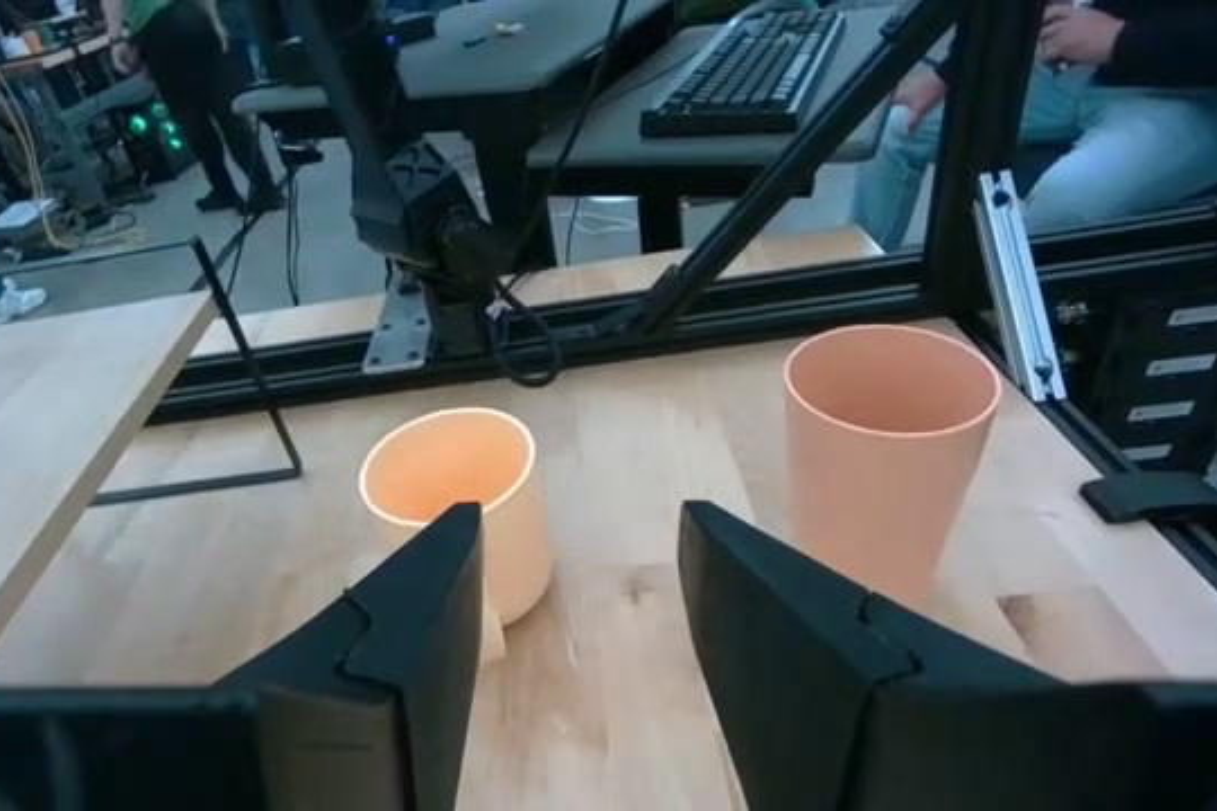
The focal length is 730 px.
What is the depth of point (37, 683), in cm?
40.2
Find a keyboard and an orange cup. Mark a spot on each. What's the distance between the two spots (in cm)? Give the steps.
Keyboard: at (740, 91), depth: about 73.6 cm
Orange cup: at (895, 390), depth: about 31.4 cm
Offset in the image plane: about 32.3 cm
Depth offset = 73.6 - 31.4 = 42.2 cm
Distance = sqrt(offset in the image plane^2 + depth offset^2) = sqrt(32.3^2 + 42.2^2) = 53.1 cm
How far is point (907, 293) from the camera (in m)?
0.538
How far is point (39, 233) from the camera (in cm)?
364.0
